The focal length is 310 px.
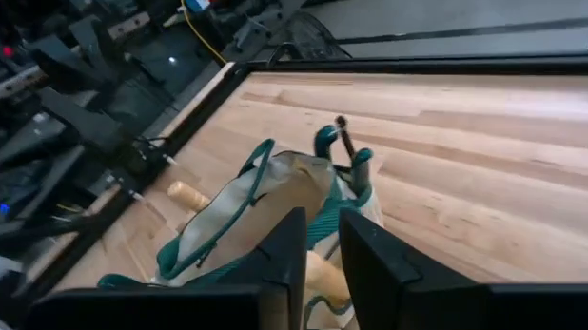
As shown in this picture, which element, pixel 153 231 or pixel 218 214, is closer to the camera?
pixel 218 214

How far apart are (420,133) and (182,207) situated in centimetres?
43.5

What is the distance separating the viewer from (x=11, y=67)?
0.301m

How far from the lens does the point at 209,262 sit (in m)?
0.282

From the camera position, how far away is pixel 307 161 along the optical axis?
255mm

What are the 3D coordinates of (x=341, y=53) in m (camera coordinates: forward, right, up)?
(1.977, 0.304, 0.716)

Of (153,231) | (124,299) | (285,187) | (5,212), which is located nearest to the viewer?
(124,299)

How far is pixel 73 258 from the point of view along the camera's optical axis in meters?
0.663

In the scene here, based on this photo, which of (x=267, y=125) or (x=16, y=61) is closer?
(x=16, y=61)

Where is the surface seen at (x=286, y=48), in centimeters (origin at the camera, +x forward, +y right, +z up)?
(73.1, -1.7, 27.5)

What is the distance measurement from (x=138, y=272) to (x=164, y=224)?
92 mm

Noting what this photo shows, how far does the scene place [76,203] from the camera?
107.5 centimetres

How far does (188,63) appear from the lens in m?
3.820

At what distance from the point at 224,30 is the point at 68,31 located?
12.049ft

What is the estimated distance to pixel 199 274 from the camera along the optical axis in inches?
11.05

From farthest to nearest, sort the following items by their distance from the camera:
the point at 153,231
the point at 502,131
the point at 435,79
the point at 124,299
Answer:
the point at 153,231 → the point at 435,79 → the point at 502,131 → the point at 124,299

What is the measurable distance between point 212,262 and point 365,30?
2517 mm

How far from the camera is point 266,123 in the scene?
2.038 ft

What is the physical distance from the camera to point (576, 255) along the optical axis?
0.241 metres

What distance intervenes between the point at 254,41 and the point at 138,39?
11.415ft

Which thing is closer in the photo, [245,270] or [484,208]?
[245,270]

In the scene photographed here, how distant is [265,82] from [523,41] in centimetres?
150.5

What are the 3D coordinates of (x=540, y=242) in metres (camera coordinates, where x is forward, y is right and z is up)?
(0.259, 0.212, -0.067)
